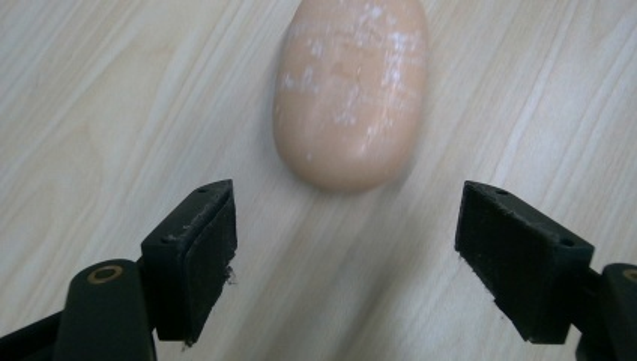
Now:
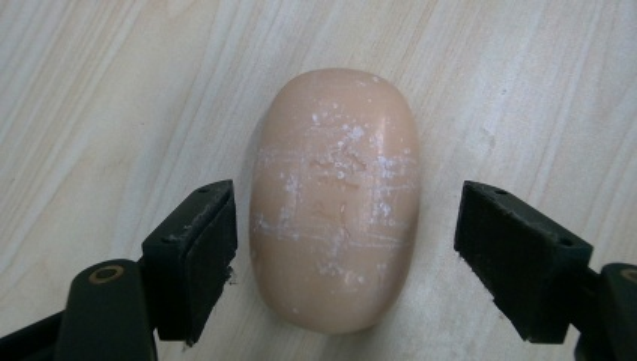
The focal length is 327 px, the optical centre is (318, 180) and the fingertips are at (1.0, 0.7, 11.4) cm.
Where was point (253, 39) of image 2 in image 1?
out of view
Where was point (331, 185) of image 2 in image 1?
[351, 51]
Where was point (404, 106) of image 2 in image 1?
[419, 5]
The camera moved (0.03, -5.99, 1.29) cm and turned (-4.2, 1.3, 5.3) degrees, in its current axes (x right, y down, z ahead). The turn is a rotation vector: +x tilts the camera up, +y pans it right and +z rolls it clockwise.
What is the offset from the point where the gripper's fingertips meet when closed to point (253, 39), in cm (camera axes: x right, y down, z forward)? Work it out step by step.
In image 1: out of view, so can't triangulate
Depth ≈ 13.7 cm
Right of the camera = (x - centre x) · depth / focal length = (253 - 318) · 13.7 / 327 = -2.7 cm
Down from the camera = (y - centre y) · depth / focal length = (39 - 180) · 13.7 / 327 = -5.9 cm
Offset = (right, down, depth) - fingertips = (-2.7, -5.9, 13.7) - (1.0, 0.7, 11.4) = (-3.7, -6.6, 2.3) cm
Between the fingers? no
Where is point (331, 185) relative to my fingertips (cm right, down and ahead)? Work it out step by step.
In image 1: (351, 51)
Lens distortion: small
Without the rotation = (351, 51) rotated by (4.2, -1.3, -5.3) degrees = (331, 20)
Shift in y = 20 - 185 = -165 px
Pixels from centre = 20 - 180 = -160 px
Depth = (focal length · move down - pixels from centre · move ahead) / shift = (327 · (-5.99) - (-160) · 1.29) / (-165) = (-1958.73 - (-206.4)) / (-165) = -1752.33 / (-165) = 10.6 cm
Right of the camera = (x - centre x) · depth / focal length = (331 - 318) · 10.6 / 327 = 0.4 cm
Down from the camera = (y - centre y) · depth / focal length = (185 - 180) · 10.6 / 327 = 0.2 cm
Offset = (right, down, depth) - fingertips = (0.4, 0.2, 10.6) - (1.0, 0.7, 11.4) = (-0.6, -0.5, -0.8) cm
Between the fingers? yes
